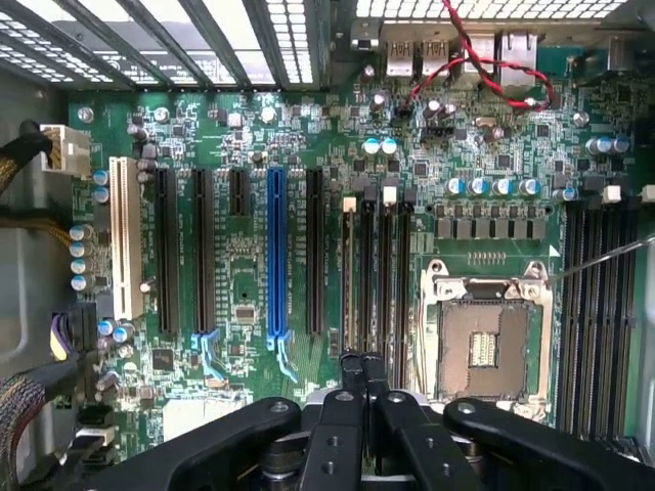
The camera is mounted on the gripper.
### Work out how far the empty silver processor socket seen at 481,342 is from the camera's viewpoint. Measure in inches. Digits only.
8.9

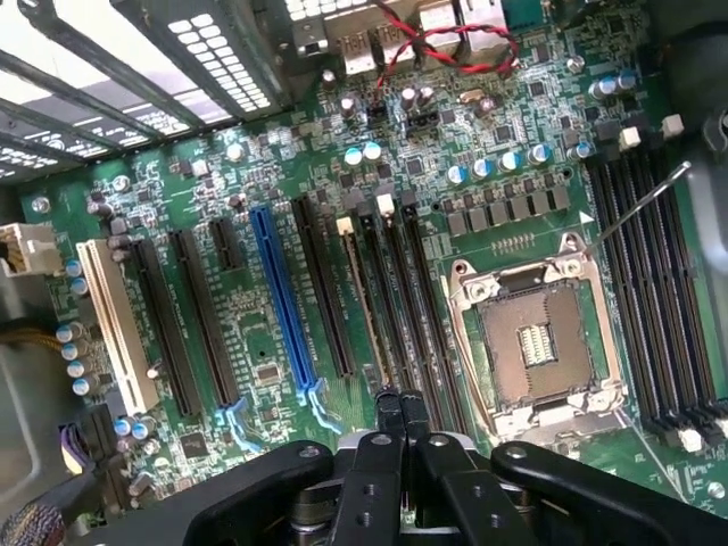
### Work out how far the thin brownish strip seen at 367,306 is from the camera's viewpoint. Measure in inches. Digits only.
8.7

